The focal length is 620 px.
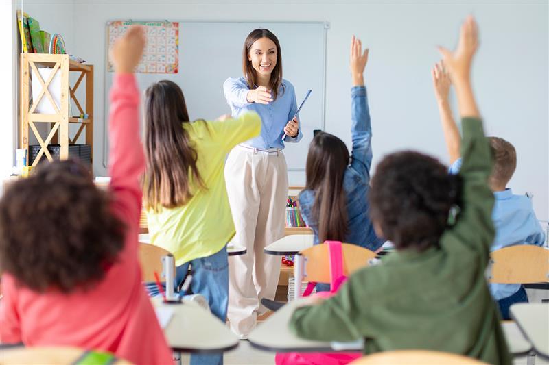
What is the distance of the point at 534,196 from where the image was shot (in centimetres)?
565

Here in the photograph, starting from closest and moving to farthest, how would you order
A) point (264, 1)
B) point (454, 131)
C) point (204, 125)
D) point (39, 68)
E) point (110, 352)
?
point (110, 352) → point (454, 131) → point (204, 125) → point (39, 68) → point (264, 1)

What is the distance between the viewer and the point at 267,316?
3854 mm

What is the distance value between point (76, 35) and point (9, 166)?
5.75ft

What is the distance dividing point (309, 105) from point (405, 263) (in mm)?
4432

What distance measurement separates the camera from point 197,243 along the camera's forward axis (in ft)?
7.63

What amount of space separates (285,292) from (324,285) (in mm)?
2128

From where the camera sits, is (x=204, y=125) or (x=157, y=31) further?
(x=157, y=31)

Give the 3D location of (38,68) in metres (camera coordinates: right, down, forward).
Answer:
(-1.65, -0.80, 4.36)

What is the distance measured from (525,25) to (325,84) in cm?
185

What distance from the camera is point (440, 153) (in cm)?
572

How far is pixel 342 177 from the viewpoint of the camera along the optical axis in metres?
2.29

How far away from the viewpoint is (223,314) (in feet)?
7.86

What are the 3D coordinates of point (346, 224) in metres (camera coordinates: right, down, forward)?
(0.26, 0.15, 2.28)

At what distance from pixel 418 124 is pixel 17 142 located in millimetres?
3367

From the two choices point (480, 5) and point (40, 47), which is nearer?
point (40, 47)

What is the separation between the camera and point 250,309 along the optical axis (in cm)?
352

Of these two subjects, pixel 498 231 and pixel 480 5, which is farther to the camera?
pixel 480 5

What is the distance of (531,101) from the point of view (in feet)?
18.5

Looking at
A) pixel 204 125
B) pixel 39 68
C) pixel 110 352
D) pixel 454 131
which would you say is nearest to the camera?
pixel 110 352

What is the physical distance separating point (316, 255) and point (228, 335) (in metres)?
0.68

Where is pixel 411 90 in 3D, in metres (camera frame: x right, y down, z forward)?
(1.23, -0.83, 5.62)

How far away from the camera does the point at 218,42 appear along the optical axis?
5.58 meters
